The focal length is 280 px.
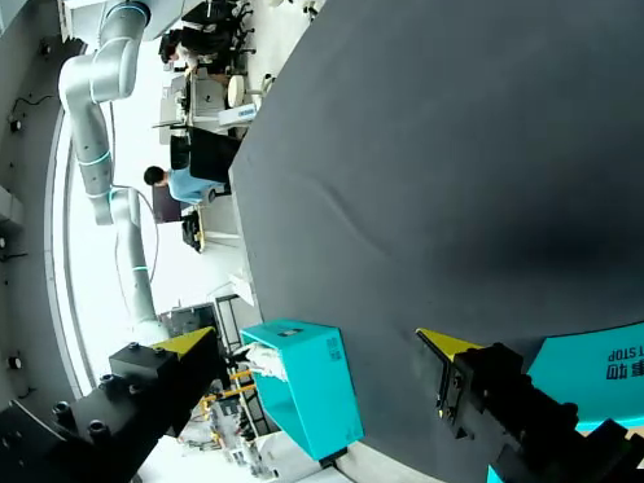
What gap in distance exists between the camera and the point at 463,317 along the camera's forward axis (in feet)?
1.007

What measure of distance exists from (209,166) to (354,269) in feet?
6.199

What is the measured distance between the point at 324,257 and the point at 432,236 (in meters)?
0.278

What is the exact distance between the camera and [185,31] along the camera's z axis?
7.656 ft

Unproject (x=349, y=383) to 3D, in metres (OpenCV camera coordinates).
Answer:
(0.061, 0.317, 0.548)

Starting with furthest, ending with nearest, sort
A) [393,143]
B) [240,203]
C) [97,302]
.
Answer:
[97,302], [240,203], [393,143]

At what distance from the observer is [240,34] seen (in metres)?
3.012

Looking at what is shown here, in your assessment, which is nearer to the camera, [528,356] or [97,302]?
[528,356]

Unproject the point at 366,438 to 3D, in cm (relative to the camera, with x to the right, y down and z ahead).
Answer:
(10.9, 47.8, 53.2)

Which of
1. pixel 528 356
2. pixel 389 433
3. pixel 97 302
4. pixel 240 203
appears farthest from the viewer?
pixel 97 302

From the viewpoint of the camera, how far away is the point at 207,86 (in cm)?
295.0

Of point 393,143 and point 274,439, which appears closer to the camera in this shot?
point 393,143

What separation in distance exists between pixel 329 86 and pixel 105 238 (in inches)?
128.59

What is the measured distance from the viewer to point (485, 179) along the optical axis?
0.258m

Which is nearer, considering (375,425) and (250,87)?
(375,425)

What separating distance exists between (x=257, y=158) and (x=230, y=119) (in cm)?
240.7

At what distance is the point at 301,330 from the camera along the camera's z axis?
616 millimetres

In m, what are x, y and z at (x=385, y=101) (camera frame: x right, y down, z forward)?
(0.095, -0.205, 0.359)

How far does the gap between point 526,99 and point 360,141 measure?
0.274 m

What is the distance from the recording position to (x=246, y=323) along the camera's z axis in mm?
3137

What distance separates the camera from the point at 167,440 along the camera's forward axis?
2323 millimetres

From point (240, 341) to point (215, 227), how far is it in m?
1.391

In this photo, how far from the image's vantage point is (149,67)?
297.2 centimetres
